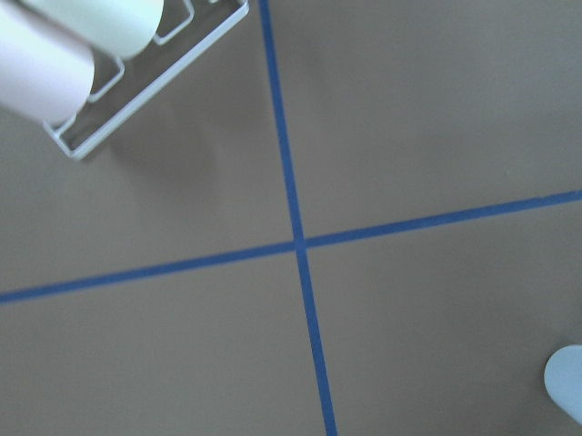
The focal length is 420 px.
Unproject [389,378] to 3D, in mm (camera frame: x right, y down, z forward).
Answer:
(91, 147, 392)

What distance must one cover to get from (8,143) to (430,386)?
486 millimetres

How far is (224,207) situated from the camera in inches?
16.58

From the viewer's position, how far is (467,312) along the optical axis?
398 mm

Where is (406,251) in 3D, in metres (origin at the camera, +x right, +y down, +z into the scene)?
(0.110, 0.030, 0.408)

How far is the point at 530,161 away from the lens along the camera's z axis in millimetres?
416

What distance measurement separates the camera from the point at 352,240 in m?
0.411

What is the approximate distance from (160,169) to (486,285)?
0.338 m

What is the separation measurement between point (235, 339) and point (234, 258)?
0.252 ft

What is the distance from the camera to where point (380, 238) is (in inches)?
16.17

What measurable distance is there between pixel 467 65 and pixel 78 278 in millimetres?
446

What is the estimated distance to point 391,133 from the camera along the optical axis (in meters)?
0.426

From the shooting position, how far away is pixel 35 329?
1.349ft

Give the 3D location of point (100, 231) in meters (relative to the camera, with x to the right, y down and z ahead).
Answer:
(-0.191, 0.011, 0.423)

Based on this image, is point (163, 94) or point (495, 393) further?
point (163, 94)

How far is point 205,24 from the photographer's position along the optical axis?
0.444 m

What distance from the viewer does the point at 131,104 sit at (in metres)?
0.437

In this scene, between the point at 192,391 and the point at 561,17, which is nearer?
the point at 192,391

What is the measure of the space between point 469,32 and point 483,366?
33.4cm

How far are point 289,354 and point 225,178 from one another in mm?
183

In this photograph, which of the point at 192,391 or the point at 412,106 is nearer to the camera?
the point at 192,391
